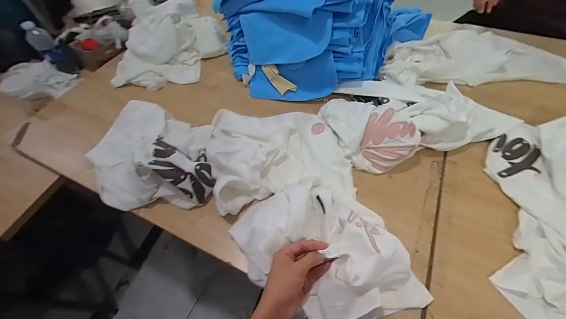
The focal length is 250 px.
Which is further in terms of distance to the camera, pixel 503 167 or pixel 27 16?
pixel 27 16

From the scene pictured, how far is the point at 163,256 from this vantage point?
1.404m

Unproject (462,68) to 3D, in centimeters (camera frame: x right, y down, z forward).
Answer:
(64.9, -32.9, 90.3)

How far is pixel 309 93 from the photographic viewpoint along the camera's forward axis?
79.4 centimetres

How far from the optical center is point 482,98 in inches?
31.95

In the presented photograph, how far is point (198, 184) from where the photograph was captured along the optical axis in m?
0.591

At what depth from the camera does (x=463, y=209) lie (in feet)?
1.896

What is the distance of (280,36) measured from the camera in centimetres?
73.7

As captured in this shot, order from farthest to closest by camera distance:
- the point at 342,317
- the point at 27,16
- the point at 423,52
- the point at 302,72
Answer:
the point at 27,16 → the point at 423,52 → the point at 302,72 → the point at 342,317

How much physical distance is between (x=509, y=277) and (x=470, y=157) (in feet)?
0.966

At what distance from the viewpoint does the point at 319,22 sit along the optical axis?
672 millimetres

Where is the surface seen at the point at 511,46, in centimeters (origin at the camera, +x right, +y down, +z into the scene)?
(85.2, -42.1, 93.1)

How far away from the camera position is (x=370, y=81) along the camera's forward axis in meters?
0.777

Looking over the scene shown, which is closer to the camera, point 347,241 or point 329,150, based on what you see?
point 347,241

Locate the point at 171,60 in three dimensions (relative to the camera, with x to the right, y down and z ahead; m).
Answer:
(-0.416, -0.368, 0.927)

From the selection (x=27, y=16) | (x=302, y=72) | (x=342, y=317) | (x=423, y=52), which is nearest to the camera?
(x=342, y=317)

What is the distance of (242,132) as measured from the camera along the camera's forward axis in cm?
67.9

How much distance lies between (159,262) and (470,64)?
1710mm

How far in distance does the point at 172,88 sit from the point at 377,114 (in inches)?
27.05

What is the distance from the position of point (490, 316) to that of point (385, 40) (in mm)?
731

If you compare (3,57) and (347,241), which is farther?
(3,57)

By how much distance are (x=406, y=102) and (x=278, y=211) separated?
18.40 inches

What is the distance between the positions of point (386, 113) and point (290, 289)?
46.0 centimetres
